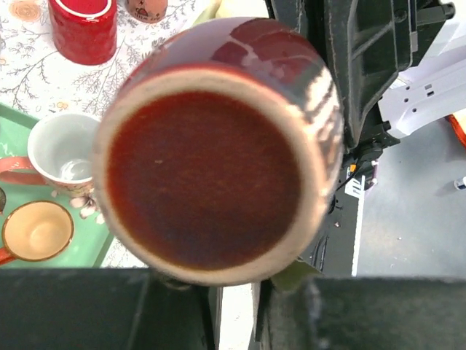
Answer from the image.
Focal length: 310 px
Is the red cup to the gripper's left or to its right?
(a) right
(b) left
(b) left
How far is it, along the gripper's heading, from the fingertips to the red cup?
(a) 92.3 cm
(b) 19.9 cm
(c) 33.2 cm
(d) 55.3 cm
(c) 33.2 cm
